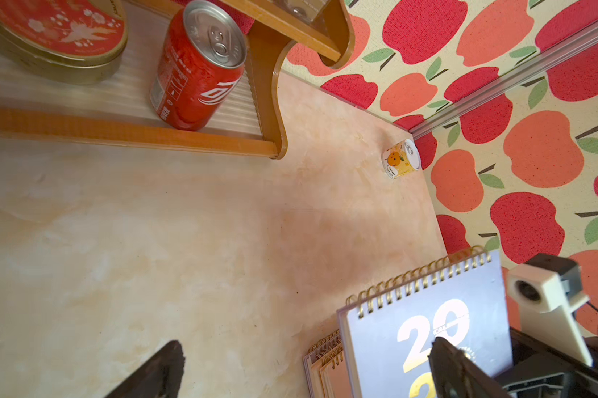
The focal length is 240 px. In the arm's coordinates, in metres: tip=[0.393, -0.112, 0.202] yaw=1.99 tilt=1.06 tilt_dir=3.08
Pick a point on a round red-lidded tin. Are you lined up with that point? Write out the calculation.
Round red-lidded tin: at (64, 38)
Going straight down, the gripper lands at: (175, 337)
Offset right in the picture: about -0.137 m
Offset up in the picture: about 0.210 m
Picture right, in the arm's axes = (cos(yaw), sin(yaw)) = (cos(1.99), sin(1.99)) = (-0.407, 0.913)
Picture up, in the arm's axes = (-sin(yaw), cos(yaw)) = (-0.913, -0.407)
Move = offset right * picture right + offset up * picture up = -0.137 * (-0.407, 0.913) + 0.210 * (-0.913, -0.407) = (-0.136, -0.211) m
Target = tip + move = (0.393, -0.112) + (-0.136, -0.211) = (0.257, -0.323) m
Distance to move = sqrt((-0.136)^2 + (-0.211)^2) = 0.251 m
Lined up (within 0.02 m)? 0.251 >= 0.02, so no
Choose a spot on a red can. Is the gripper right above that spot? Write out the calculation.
Red can: at (204, 49)
Going straight down, the gripper lands at: (175, 337)
Offset right in the picture: about -0.047 m (as if seen from straight overhead; perspective puts the point's pixel right of the landing spot)
Offset up in the picture: about 0.199 m
Picture right, in the arm's axes = (cos(yaw), sin(yaw)) = (cos(1.99), sin(1.99)) = (-0.407, 0.913)
Picture up, in the arm's axes = (-sin(yaw), cos(yaw)) = (-0.913, -0.407)
Move = offset right * picture right + offset up * picture up = -0.047 * (-0.407, 0.913) + 0.199 * (-0.913, -0.407) = (-0.163, -0.124) m
Target = tip + move = (0.393, -0.112) + (-0.163, -0.124) = (0.230, -0.236) m
Distance to move = sqrt((-0.163)^2 + (-0.124)^2) = 0.205 m
Lined up (within 0.02 m)? 0.205 >= 0.02, so no
